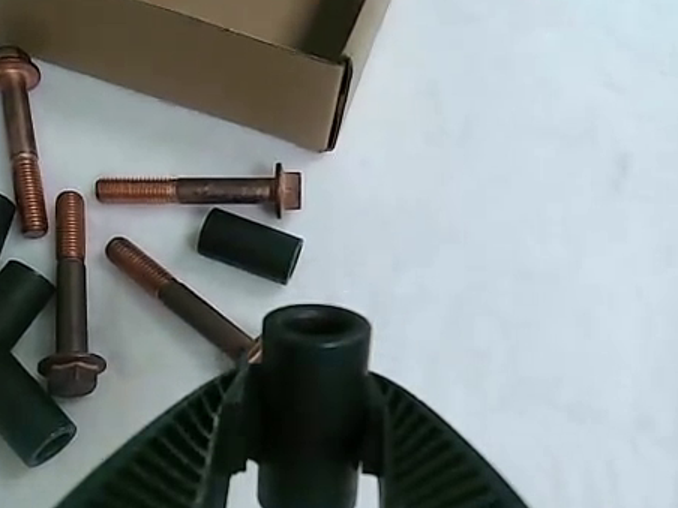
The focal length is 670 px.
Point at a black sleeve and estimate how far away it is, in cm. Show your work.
Position in the image: (312, 427)
Endpoints: (260, 414), (369, 417)
Size in the image = sqrt((369 - 260)^2 + (417 - 414)^2) = 109 px
Actual size ≈ 2.2 cm
Depth = focal length * actual size / size in the image = 670 * 2.2 / 109 = 13.5 cm
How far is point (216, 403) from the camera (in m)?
0.125
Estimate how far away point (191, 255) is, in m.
0.249
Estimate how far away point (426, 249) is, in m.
0.263
